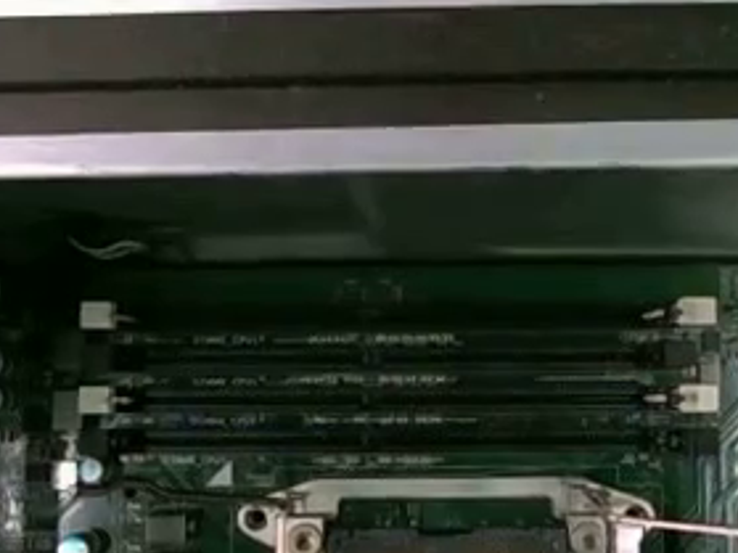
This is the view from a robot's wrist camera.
Which has the lower depth value, the point at x=400, y=535 or the point at x=316, y=125?
(1) the point at x=316, y=125 (2) the point at x=400, y=535
=> 1
Find the depth of the point at x=234, y=469.
(1) 0.154 meters (2) 0.090 meters (3) 0.262 meters
=> 3
Measure the straight-line distance from the point at x=659, y=289 to the point at x=400, y=535.
(1) 0.050 meters (2) 0.089 meters
=> 2
Tell me which of the point at x=681, y=59 and the point at x=228, y=369 is more distant from the lens.
(1) the point at x=681, y=59 (2) the point at x=228, y=369
=> 2
Estimate how far from the lens the point at x=659, y=490 is.
(1) 0.406 meters (2) 0.256 meters
=> 2
What's the range from the camera to the point at x=659, y=289?
(1) 0.261 meters (2) 0.426 meters
=> 1
